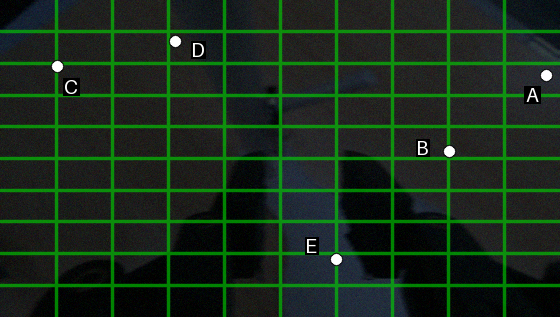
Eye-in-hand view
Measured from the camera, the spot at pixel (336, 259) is 9.4 inches away.
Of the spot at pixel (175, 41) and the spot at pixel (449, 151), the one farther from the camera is the spot at pixel (175, 41).
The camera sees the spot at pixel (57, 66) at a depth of 12.6 inches.
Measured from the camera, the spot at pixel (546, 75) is 11.2 inches away.
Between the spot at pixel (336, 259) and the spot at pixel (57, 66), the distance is 14.2 inches.
